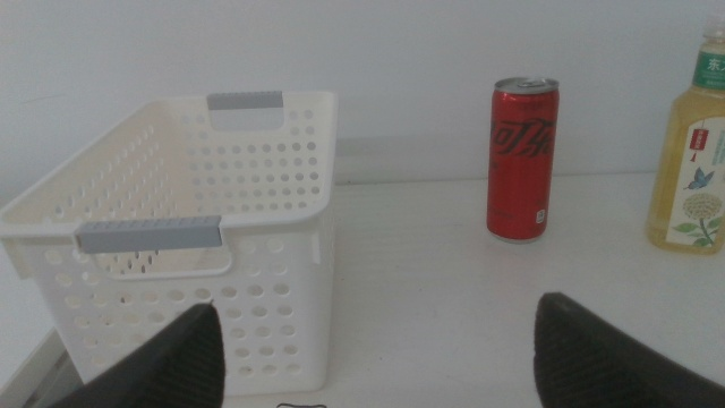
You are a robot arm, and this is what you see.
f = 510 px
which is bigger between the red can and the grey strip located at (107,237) the red can
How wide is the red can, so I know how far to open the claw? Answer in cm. 5.3 cm
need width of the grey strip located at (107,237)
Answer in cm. 1.5 cm
